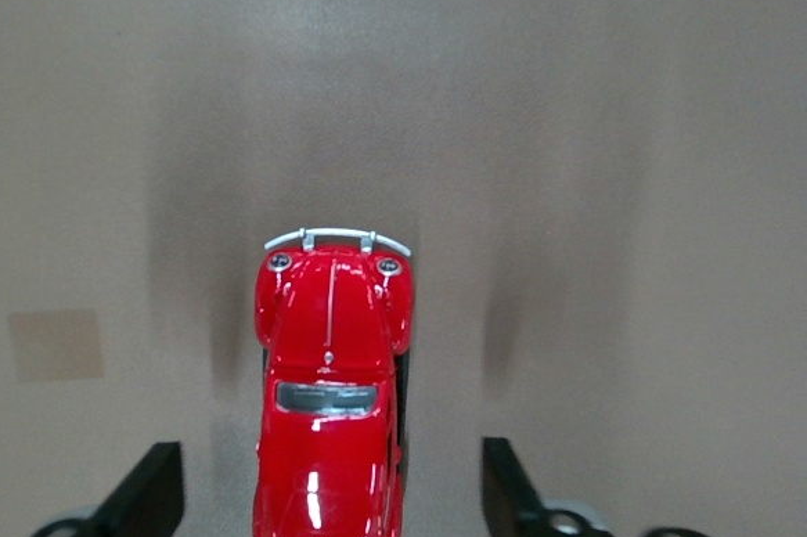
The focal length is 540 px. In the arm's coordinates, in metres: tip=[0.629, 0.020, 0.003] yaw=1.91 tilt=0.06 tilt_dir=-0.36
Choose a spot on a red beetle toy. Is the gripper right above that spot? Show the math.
Red beetle toy: pixel (328, 417)
Where the gripper would land: (334, 453)
Error right in the image ≈ 0.002 m
Error up in the image ≈ 0.023 m
Image right, in the arm's axes = (cos(yaw), sin(yaw)) = (cos(1.91), sin(1.91)) = (-0.333, 0.943)
Image up, in the arm's axes = (-sin(yaw), cos(yaw)) = (-0.943, -0.333)
Move = error right × image right + error up × image up = 0.002 × (-0.333, 0.943) + 0.023 × (-0.943, -0.333) = (-0.022, -0.006) m
New position = tip + move = (0.629, 0.020) + (-0.022, -0.006) = (0.607, 0.014) m
Distance to move = √((-0.022)² + (-0.006)²) = 0.023 m
Lined up (within 0.02 m)? 0.023 ≥ 0.02, so no
